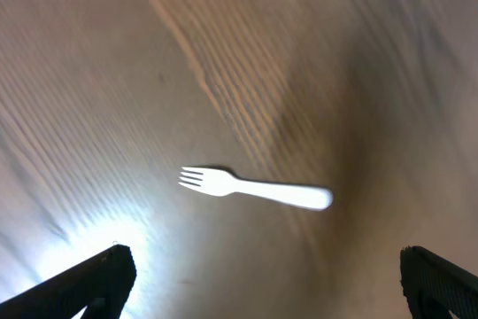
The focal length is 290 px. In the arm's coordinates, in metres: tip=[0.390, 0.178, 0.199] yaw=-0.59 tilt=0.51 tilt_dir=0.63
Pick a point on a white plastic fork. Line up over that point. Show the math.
White plastic fork: pixel (213, 182)
Going straight down, the gripper lands at: (224, 196)
Offset right in the picture ≈ -0.011 m
Offset up in the picture ≈ 0.014 m
Picture right, in the arm's axes = (cos(yaw), sin(yaw)) = (cos(-0.59), sin(-0.59)) = (0.831, -0.556)
Picture up, in the arm's axes = (-sin(yaw), cos(yaw)) = (0.556, 0.831)
Move = offset right * picture right + offset up * picture up = -0.011 * (0.831, -0.556) + 0.014 * (0.556, 0.831) = (-0.001, 0.018) m
Goal = tip + move = (0.390, 0.178) + (-0.001, 0.018) = (0.389, 0.196) m
Length of the move = sqrt((-0.001)^2 + 0.018^2) = 0.018 m
Lined up before moving (within 0.02 m)? 0.018 < 0.02, so yes
